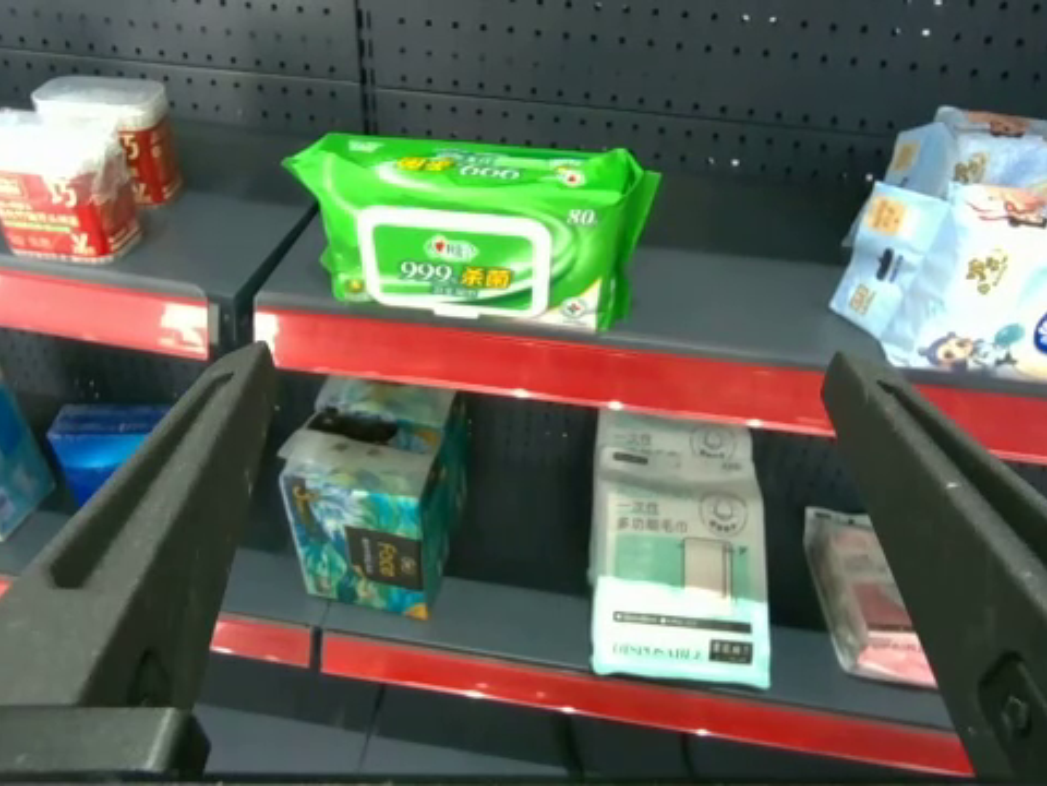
If the shelved wipes pack at x=679, y=577 were stacked directly on top of the green wipes pack at x=480, y=230, which way would the shelved wipes pack at x=679, y=577 have to shift sideways in the image: left or right? Answer: Left.
If the green wipes pack at x=480, y=230 tows the shelved wipes pack at x=679, y=577 behind it, which way is the pair heading in the image, right or left? Answer: Left.
